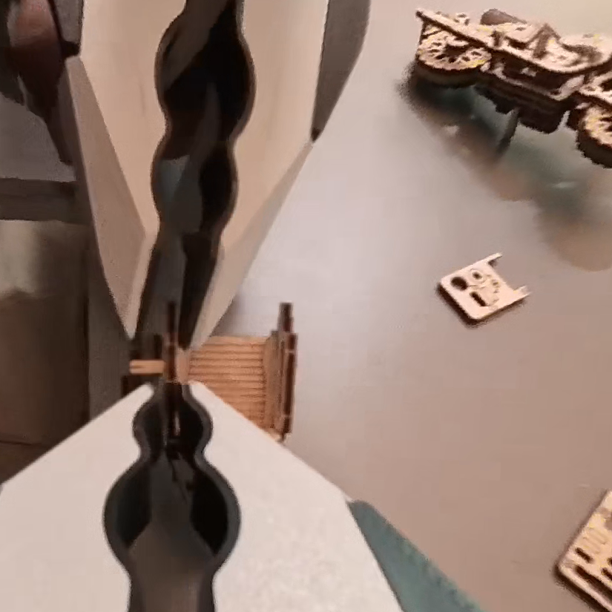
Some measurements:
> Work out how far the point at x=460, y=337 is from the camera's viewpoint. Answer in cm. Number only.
25
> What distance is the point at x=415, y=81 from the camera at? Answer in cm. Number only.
34
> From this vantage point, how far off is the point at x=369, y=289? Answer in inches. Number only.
10
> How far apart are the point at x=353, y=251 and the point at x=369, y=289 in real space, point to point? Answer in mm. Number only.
20
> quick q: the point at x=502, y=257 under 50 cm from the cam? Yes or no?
Yes
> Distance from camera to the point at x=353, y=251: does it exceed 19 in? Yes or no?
No
